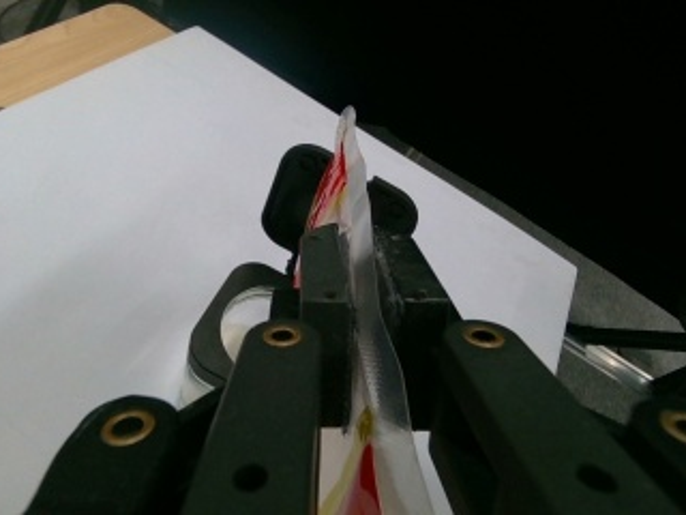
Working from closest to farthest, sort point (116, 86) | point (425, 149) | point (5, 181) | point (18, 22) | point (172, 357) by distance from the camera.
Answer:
point (172, 357) → point (5, 181) → point (116, 86) → point (425, 149) → point (18, 22)

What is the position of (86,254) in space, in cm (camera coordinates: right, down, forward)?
(-18.2, -0.2, 31.7)

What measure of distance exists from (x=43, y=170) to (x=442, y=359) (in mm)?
373

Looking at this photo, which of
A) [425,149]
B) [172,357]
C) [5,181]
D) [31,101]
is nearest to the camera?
[172,357]

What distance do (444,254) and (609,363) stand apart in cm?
127.9

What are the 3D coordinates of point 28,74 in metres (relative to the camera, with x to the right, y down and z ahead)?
(-0.299, -0.175, 0.419)

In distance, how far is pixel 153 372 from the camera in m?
0.288

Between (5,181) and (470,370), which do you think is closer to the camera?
(470,370)

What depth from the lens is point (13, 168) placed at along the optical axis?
1.098 ft

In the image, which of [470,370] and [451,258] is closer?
[470,370]

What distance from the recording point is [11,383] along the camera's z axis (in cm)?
25.4

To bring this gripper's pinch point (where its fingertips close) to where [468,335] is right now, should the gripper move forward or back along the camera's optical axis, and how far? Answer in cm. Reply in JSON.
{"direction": "back", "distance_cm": 3.4}

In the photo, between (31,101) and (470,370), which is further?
(31,101)

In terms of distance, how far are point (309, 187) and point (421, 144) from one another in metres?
0.884

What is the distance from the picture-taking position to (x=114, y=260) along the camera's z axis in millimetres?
322

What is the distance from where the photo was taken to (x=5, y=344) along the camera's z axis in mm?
264

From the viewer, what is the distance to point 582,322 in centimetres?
151.3

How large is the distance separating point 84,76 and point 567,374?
1.425 meters

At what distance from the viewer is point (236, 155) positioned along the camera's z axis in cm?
42.7

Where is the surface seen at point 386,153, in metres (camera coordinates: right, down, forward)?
(0.046, -0.111, 0.503)

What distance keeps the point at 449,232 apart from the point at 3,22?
5.222 ft

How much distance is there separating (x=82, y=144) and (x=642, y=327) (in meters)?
1.716

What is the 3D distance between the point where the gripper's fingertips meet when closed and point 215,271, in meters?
0.256

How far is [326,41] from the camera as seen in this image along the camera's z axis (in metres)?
0.935

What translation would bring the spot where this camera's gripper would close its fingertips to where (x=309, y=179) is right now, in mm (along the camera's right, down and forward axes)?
(-18, -40, 115)

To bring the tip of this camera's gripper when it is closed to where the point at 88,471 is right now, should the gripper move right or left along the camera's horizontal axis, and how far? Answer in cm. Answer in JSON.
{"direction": "left", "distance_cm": 3.1}

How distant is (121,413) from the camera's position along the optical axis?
0.060 meters
